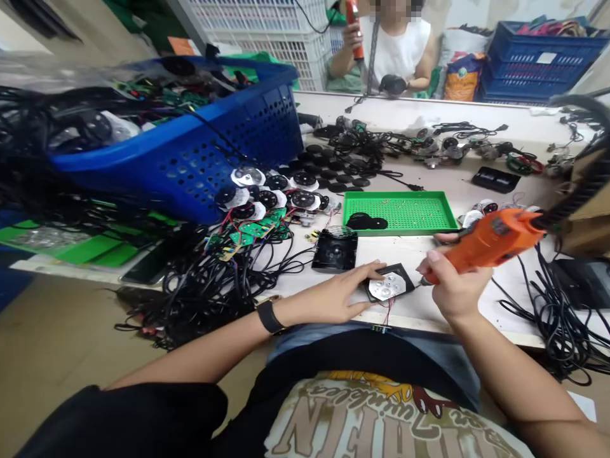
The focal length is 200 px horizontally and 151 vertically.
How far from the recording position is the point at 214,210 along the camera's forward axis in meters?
0.52

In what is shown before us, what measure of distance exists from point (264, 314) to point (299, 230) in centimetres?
23.9

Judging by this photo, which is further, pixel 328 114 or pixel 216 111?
pixel 328 114

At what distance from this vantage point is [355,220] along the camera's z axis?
447 millimetres

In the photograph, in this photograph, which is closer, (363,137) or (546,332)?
(546,332)

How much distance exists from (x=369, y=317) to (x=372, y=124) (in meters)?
0.87

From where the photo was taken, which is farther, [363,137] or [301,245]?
[363,137]

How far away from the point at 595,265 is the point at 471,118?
84.2 cm

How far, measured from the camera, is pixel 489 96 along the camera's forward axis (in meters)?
1.35

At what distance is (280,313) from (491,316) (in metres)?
0.34

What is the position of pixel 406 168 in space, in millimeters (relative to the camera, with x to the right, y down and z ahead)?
(290, -239, 547)

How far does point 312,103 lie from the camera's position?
94.0cm

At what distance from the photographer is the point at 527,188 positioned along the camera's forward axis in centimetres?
36.3

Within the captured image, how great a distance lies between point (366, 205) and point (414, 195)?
0.13 meters

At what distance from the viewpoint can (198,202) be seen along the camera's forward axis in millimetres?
485

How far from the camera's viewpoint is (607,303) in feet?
0.59

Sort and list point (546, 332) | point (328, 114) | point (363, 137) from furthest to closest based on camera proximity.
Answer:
point (328, 114)
point (363, 137)
point (546, 332)

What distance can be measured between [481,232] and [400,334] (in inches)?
14.98

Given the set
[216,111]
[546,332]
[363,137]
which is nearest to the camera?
[546,332]

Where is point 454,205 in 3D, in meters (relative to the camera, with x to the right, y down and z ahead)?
(0.350, -0.078, 0.411)

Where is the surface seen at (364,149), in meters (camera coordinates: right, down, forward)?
(0.182, -0.330, 0.622)

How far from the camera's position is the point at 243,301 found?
0.39 meters

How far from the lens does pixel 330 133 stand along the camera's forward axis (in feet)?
2.37
